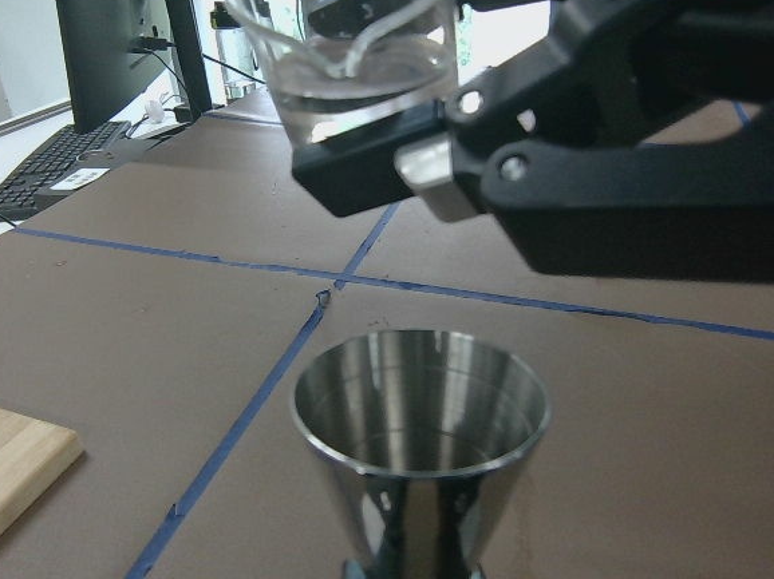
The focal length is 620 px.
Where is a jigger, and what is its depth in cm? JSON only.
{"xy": [422, 421], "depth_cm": 20.4}
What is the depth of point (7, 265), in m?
0.619
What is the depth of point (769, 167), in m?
0.094
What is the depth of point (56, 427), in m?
0.392
